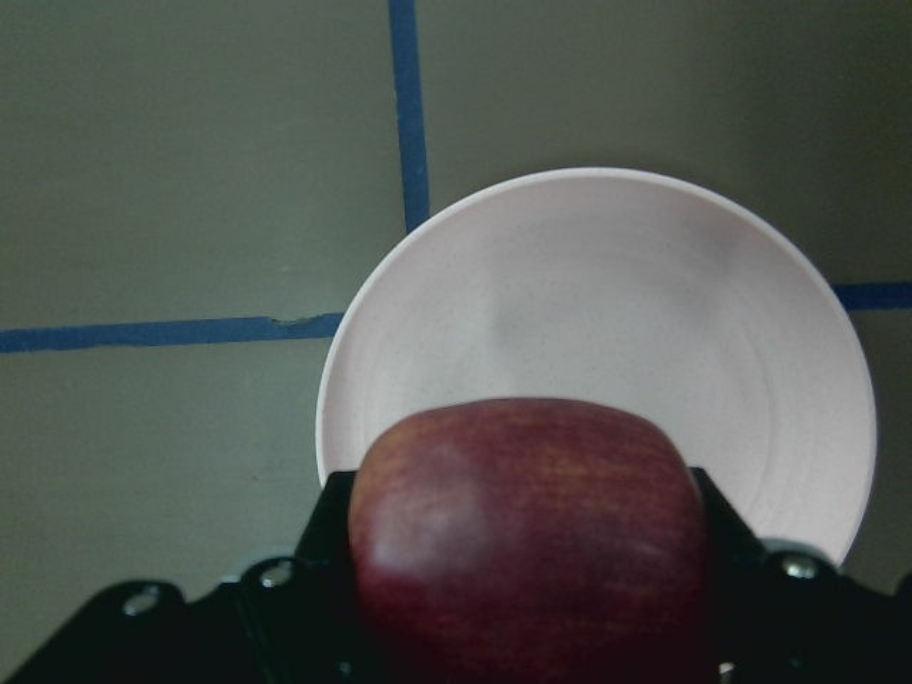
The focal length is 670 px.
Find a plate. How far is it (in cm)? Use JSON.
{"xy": [622, 288], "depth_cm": 25.0}
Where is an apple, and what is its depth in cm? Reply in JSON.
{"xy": [527, 533], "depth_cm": 11.5}
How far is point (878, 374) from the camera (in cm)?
25.2
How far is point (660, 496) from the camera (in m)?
0.122
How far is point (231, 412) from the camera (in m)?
0.280
